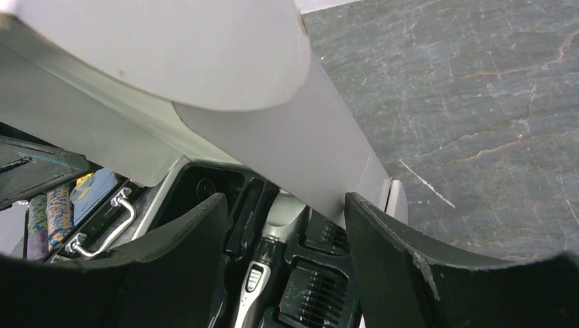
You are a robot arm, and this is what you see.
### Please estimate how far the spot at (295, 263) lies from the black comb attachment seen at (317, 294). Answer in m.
0.03

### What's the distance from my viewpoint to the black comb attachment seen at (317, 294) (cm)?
22

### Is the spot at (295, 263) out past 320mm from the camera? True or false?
false

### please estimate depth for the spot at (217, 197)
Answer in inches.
5

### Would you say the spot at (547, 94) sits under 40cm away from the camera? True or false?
true

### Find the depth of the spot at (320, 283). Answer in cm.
22

